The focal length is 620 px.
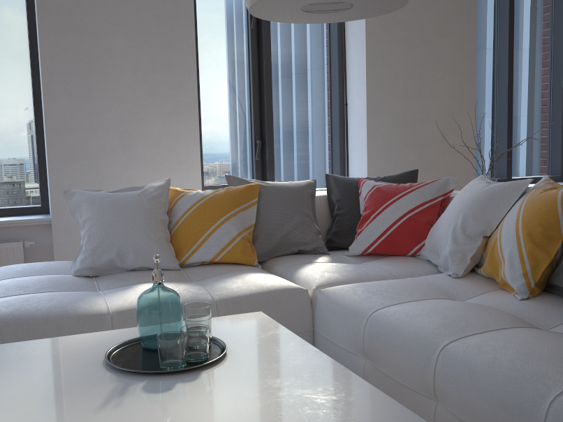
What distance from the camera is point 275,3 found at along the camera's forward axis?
202 centimetres

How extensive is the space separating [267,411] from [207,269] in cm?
169

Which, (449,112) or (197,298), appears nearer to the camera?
(197,298)

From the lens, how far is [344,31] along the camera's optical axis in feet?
12.4

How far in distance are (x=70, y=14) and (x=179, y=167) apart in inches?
46.5

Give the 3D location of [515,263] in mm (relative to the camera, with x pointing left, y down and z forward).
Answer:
(-857, 193, 2316)

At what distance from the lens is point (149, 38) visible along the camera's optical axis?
4.05 m

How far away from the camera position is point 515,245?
2341mm

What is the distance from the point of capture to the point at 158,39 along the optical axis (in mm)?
4069

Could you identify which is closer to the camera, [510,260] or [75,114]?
[510,260]

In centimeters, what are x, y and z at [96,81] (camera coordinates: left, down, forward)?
(119, -83, 394)

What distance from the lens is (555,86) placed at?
5910 millimetres

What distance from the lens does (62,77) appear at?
3858 mm

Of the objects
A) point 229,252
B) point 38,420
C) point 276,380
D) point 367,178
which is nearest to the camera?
point 38,420

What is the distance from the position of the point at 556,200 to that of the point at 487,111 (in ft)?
11.8

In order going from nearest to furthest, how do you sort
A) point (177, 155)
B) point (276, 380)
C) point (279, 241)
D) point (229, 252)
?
point (276, 380) < point (229, 252) < point (279, 241) < point (177, 155)

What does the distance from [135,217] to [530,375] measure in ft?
6.38

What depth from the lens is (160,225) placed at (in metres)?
3.00

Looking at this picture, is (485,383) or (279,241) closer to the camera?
(485,383)

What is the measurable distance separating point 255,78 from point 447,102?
1528 millimetres

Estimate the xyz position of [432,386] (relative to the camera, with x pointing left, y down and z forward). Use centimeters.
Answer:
(-45, 52, 185)

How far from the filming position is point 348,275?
2752mm

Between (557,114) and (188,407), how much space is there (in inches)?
217
